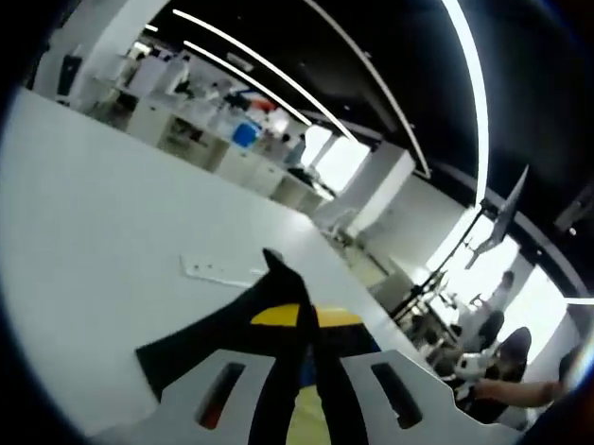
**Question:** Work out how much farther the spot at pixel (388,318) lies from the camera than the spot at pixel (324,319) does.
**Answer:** about 0.58 meters

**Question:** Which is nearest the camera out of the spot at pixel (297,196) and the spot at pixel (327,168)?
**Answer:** the spot at pixel (297,196)

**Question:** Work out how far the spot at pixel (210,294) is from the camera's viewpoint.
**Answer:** about 0.32 meters

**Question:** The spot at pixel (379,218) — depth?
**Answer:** about 4.68 meters

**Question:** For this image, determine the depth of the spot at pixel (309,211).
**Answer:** about 2.96 meters

